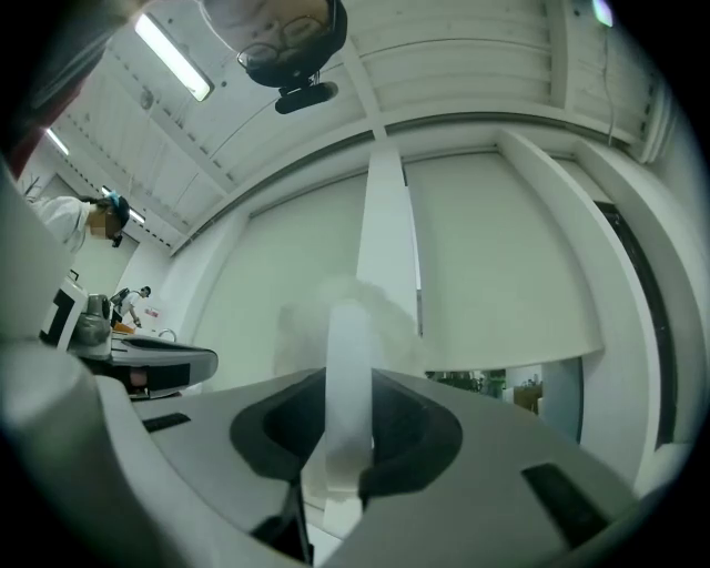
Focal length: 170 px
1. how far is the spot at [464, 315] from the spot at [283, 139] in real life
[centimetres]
~208.4 centimetres.
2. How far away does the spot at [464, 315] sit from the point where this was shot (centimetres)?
~54.3 centimetres.
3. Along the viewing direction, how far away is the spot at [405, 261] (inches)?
~21.9 inches.
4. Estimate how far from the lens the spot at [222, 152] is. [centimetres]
~135.0 centimetres.
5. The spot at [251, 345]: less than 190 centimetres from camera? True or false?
True.
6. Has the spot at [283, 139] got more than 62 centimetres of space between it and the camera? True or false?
True.
